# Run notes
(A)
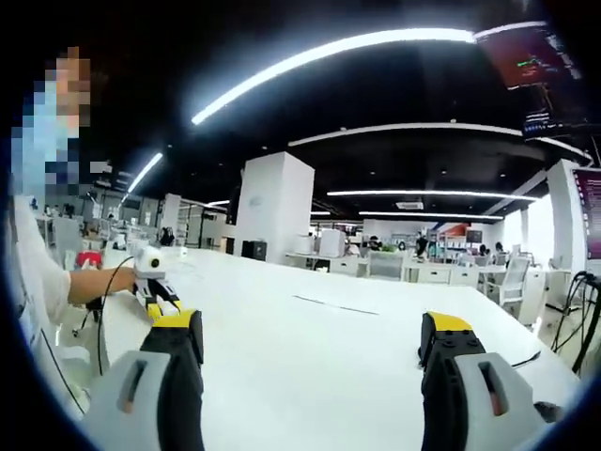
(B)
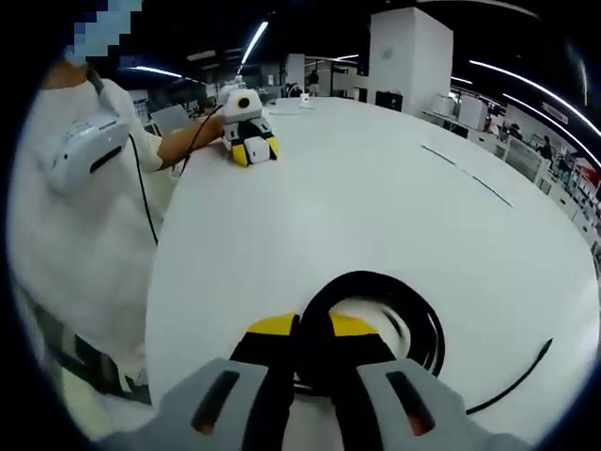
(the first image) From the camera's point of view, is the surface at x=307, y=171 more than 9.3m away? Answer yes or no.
No.

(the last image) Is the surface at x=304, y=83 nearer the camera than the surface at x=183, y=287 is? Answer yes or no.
No.

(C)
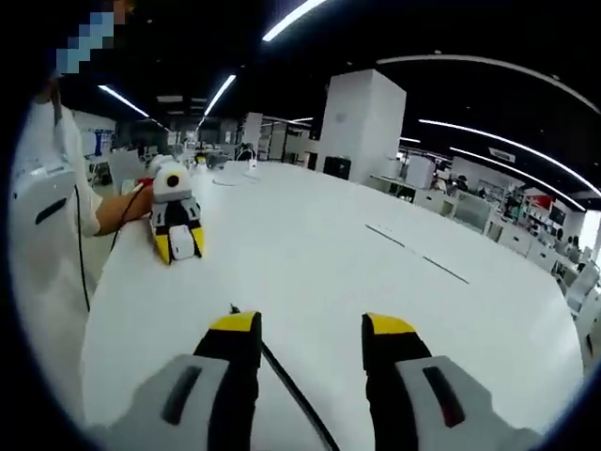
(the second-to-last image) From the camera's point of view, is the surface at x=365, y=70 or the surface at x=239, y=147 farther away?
The surface at x=365, y=70.

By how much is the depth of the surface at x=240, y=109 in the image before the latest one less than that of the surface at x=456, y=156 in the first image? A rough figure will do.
2.5m.

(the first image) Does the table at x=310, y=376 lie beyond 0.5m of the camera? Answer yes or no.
No.

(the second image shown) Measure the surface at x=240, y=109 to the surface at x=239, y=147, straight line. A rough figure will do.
0.1m.

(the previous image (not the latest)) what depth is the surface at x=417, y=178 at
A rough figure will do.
0.3m.

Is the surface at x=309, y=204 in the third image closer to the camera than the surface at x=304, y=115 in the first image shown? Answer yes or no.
Yes.

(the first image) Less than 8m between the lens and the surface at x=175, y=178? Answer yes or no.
Yes.

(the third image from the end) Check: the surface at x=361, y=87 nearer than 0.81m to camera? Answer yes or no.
No.

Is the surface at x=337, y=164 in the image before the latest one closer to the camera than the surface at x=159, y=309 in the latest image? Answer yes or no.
No.

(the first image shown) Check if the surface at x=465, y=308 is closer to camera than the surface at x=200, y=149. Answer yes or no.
Yes.

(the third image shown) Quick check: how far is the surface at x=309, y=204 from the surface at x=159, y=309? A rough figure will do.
0.5m.

